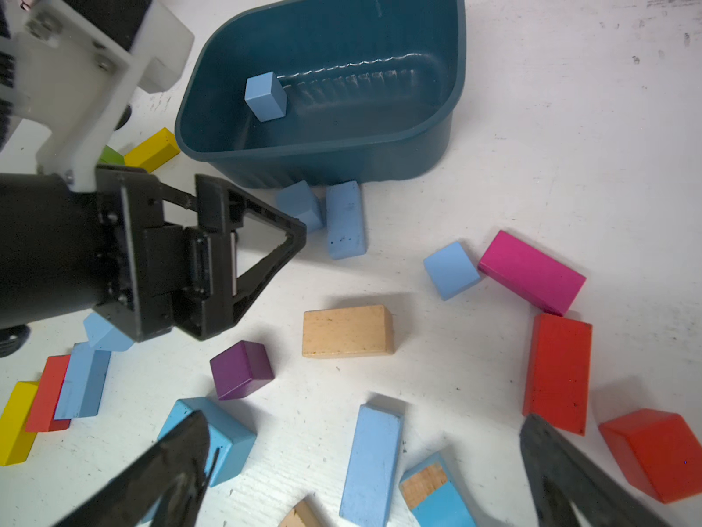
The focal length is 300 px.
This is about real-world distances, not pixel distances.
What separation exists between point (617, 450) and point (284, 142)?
0.340 metres

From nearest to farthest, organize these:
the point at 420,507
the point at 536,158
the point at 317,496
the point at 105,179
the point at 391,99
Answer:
the point at 105,179, the point at 420,507, the point at 317,496, the point at 536,158, the point at 391,99

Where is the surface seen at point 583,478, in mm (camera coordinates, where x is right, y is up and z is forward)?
(53, -46, 65)

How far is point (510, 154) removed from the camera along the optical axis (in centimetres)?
23.9

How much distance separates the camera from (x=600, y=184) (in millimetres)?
211

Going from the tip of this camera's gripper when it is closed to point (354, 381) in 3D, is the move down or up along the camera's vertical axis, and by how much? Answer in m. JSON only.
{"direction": "down", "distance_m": 0.031}

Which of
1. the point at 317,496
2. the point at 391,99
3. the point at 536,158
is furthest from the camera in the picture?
the point at 391,99

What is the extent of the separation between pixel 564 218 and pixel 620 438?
0.439 ft

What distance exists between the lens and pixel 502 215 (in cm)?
22.5

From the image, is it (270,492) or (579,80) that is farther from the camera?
(579,80)

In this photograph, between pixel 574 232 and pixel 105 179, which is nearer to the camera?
pixel 105 179

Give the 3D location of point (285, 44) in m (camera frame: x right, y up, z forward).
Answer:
(-0.069, 0.219, 0.320)

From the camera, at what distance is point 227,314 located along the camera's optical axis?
0.139m

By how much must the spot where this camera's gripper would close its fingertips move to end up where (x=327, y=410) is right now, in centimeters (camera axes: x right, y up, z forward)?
(-2.2, -5.0, 12.3)

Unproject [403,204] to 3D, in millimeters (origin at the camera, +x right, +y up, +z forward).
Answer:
(46, 47, 253)

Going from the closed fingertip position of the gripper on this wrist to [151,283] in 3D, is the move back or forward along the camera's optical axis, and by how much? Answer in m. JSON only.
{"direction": "forward", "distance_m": 0.029}

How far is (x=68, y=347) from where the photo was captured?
1.020 feet

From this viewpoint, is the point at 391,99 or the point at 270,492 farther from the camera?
the point at 391,99

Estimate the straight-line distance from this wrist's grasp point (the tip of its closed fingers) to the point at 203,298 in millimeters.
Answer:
86

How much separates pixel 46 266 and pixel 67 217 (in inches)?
0.75

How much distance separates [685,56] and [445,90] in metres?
0.188

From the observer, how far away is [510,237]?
204mm

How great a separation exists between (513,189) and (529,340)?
109 mm

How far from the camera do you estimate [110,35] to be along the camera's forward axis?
0.106m

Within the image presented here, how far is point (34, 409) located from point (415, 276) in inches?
13.89

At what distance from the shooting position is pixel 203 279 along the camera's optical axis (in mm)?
135

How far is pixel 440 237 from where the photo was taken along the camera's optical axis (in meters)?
0.234
